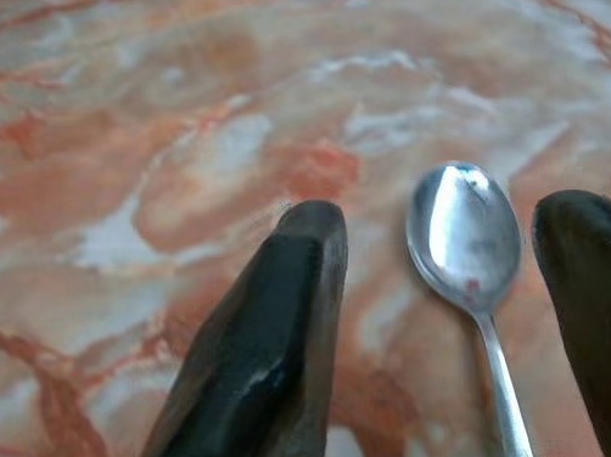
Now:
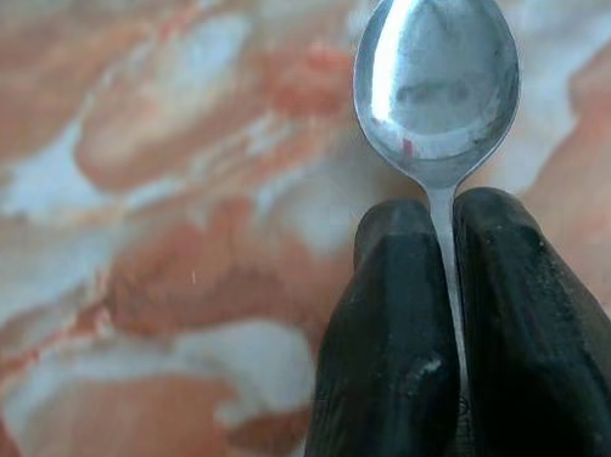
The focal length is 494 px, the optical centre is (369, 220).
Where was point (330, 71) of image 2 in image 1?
[333, 164]
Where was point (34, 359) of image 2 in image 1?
[111, 375]
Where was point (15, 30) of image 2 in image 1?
[78, 118]
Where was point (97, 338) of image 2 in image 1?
[159, 361]
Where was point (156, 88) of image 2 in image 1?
[196, 171]
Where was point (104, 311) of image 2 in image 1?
[162, 342]
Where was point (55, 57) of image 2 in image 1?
[113, 142]
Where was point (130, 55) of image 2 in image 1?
[175, 143]
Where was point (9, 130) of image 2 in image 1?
[79, 200]
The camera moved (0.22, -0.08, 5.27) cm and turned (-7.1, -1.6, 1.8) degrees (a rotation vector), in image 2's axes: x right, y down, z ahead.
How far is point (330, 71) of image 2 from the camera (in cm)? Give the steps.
In image 1: (333, 164)
Lens distortion: small
Corrected for the turn = (333, 164) rotated by (7.1, 1.6, -1.8) degrees = (343, 102)
Disparity in y = 102 - 71 = 31 px
Pixels from centre = 102 - 220 = -118 px
Depth = (focal length × move down - pixels from centre × move ahead) / disparity = (494 × (-0.08) - (-118) × 5.27) / 31 = (-39.52 - (-621.86)) / 31 = 582.34 / 31 = 18.8 cm
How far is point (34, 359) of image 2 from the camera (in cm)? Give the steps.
In image 1: (111, 375)
Lens distortion: small
Corrected for the turn = (111, 375) rotated by (7.1, 1.6, -1.8) degrees = (140, 316)
Disparity in x = 140 - 34 = 106 px
Pixels from centre = 140 - 369 = -229 px
Depth = (focal length × move right - pixels from centre × move ahead) / disparity = (494 × 0.22 - (-229) × 5.27) / 106 = (108.68 - (-1206.83)) / 106 = 1315.51 / 106 = 12.4 cm
